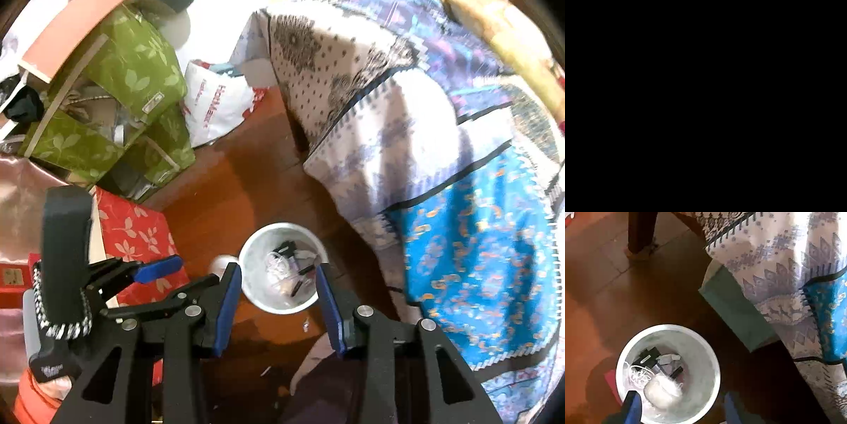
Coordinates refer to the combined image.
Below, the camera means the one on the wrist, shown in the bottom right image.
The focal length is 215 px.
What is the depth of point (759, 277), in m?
0.242
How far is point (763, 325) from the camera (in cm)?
52.8
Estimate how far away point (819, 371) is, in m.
0.272
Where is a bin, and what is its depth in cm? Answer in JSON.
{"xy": [711, 368], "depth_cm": 39.9}
